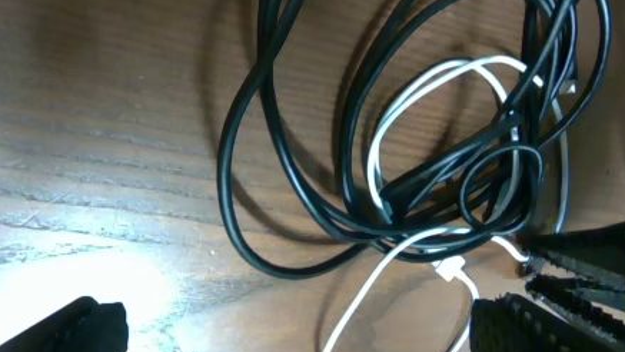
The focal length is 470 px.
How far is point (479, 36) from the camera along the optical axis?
0.718ft

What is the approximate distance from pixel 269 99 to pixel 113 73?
0.184 feet

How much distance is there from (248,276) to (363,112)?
0.085 m

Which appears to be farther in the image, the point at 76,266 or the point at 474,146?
the point at 474,146

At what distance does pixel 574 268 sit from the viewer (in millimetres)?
218

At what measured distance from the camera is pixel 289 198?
0.636 ft

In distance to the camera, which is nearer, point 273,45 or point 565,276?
point 273,45

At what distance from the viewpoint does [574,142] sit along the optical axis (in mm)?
263

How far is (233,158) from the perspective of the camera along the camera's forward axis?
0.180 m

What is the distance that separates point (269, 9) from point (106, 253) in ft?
0.354

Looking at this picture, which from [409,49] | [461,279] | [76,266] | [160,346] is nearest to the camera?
[76,266]

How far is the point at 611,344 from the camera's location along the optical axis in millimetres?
193

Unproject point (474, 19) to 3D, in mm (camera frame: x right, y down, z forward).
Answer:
(75, -73, 215)

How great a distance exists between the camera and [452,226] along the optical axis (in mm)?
224

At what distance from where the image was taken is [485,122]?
231 mm

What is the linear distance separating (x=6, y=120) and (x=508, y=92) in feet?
0.710

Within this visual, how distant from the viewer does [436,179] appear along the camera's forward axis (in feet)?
0.711

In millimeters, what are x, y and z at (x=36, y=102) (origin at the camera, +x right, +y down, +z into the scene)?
(-90, -24, 147)

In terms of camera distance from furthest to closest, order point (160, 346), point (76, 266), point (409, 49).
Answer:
point (409, 49) → point (160, 346) → point (76, 266)

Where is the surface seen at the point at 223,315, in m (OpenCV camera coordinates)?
(-0.037, 0.057, 0.192)

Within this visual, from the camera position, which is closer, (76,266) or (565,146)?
(76,266)

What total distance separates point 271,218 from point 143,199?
5.1cm

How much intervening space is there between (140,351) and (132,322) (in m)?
0.013
